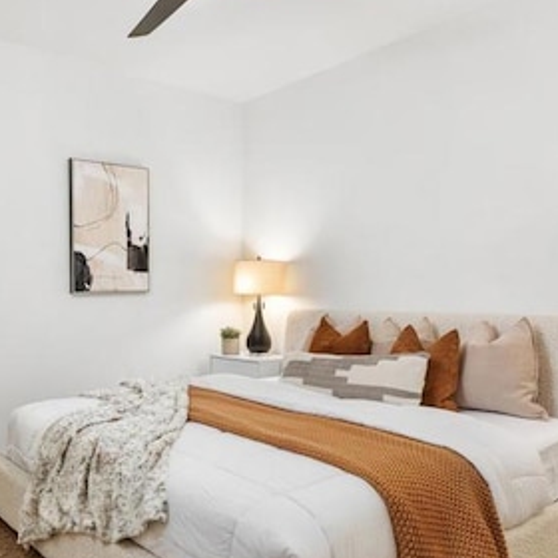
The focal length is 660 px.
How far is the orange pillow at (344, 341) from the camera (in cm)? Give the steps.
Edges: (310, 337), (372, 342)
Actual span: about 35.0 cm
Apparent span = sqrt((372 - 310)^2 + (342 - 337)^2) = 62 px
Depth = focal length * actual span / apparent span = 660 * 35.0 / 62 = 372.6 cm
